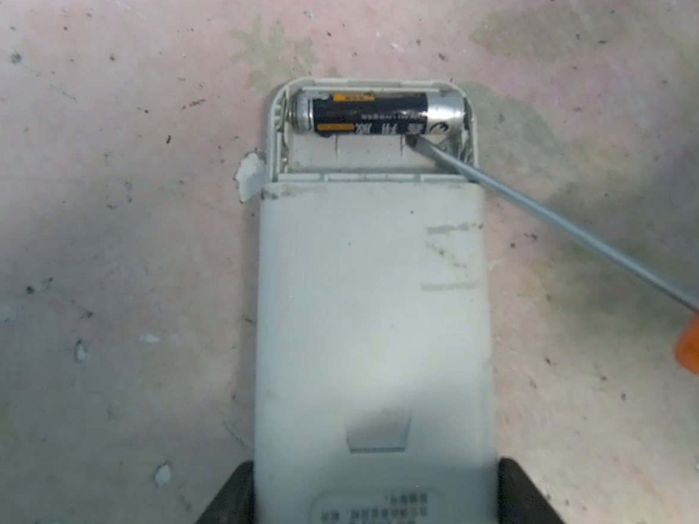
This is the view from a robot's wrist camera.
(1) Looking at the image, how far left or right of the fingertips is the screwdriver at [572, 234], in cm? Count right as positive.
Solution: 5.2
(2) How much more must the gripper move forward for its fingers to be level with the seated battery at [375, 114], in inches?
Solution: 1.3
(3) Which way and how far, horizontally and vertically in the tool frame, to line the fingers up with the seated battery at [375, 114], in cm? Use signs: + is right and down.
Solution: (0.1, -7.2)
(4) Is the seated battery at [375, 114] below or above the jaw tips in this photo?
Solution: Above.
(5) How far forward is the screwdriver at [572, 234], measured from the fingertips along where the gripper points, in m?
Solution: 0.031
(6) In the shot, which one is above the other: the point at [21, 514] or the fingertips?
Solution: The fingertips.
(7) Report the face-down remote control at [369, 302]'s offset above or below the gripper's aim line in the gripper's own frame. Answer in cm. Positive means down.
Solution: -4.0
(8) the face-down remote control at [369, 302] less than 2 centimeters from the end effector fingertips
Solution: No.
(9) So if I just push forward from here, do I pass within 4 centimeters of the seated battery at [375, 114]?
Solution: No.
